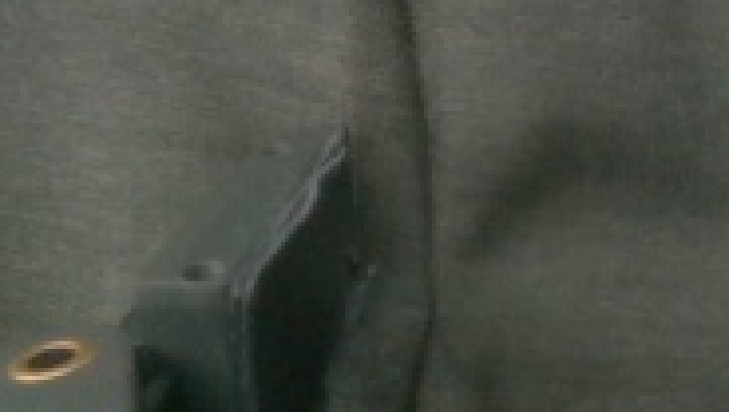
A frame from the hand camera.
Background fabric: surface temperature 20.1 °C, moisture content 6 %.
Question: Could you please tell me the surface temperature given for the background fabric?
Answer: 20.1 °C

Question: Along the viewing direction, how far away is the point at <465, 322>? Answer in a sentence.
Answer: I'd estimate 0.104 metres.

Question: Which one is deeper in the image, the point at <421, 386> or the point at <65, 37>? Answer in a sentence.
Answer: I think the point at <65, 37>.

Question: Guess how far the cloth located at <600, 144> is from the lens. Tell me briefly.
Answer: Roughly 0.101 metres from the viewpoint.

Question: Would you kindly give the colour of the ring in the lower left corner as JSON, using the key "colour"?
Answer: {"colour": "gold"}

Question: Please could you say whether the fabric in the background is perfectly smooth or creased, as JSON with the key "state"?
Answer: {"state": "creased"}

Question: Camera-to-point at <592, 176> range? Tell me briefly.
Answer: About 0.101 metres from the camera.

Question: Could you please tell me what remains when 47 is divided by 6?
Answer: Dividing 47 by 6 leaves a remainder of 5.

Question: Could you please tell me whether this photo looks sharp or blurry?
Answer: The photo looks rather blurry, with soft edges and little fine detail.

